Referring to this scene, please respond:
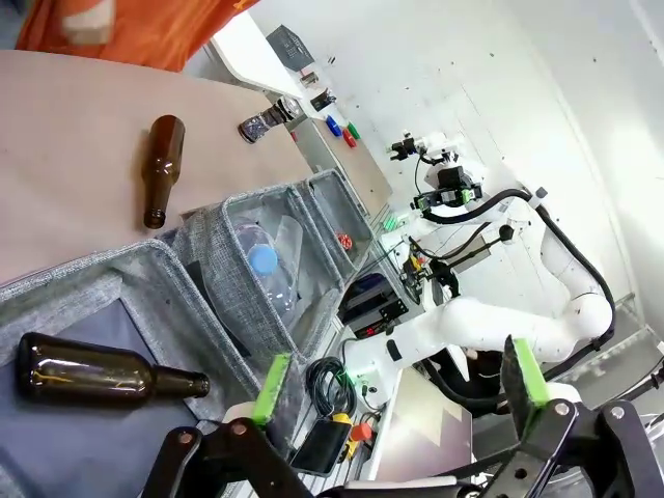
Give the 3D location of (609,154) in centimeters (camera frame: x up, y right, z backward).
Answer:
(82.5, 227.8, -242.0)

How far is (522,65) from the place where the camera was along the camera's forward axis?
261.2 cm

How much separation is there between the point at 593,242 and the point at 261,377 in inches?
140.30

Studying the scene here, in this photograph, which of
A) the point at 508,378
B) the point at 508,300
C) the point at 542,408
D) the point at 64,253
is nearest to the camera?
the point at 542,408

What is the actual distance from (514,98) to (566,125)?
20.90 inches

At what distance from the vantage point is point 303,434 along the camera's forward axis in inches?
28.05

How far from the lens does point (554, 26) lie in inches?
84.86

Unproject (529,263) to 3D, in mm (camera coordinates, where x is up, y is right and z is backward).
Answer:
(-78, 1833, -3169)

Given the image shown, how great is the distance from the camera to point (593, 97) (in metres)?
2.227

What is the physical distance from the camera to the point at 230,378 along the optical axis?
1.252ft

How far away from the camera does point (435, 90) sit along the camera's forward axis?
2892mm

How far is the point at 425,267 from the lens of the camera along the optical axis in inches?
95.55

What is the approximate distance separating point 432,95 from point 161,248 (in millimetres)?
3071

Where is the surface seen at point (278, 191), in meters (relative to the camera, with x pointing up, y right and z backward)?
(0.106, -0.090, -0.622)

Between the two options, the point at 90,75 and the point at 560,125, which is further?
the point at 560,125

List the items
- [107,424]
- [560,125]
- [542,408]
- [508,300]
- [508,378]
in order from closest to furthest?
[542,408]
[508,378]
[107,424]
[560,125]
[508,300]

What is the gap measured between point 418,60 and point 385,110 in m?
0.528

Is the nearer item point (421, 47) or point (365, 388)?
point (365, 388)

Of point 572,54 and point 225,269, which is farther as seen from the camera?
point 572,54

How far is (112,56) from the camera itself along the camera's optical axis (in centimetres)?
49.8

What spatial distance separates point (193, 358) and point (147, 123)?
1.204 ft

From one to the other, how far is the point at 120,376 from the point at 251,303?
172 mm

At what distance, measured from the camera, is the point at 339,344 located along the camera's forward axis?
101.9cm
